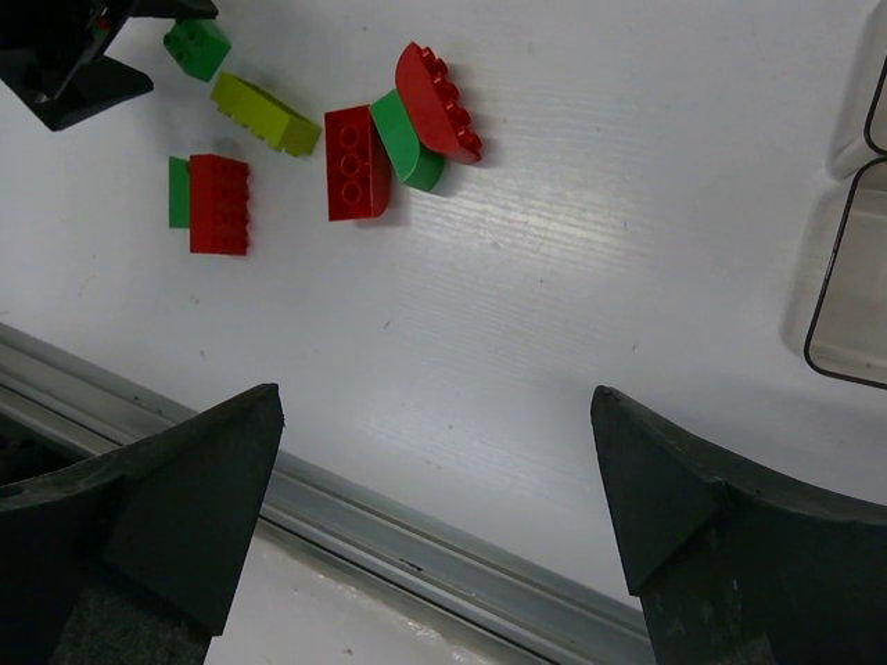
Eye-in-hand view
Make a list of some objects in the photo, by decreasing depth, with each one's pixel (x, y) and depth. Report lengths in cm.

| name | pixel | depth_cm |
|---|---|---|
| green toy block | [179, 169] | 35.4 |
| red toy block | [219, 193] | 34.7 |
| green toy block | [269, 119] | 32.1 |
| red toy block | [359, 169] | 31.1 |
| green toy block | [420, 168] | 29.0 |
| red toy block | [430, 99] | 27.9 |
| clear plastic container | [847, 335] | 24.1 |

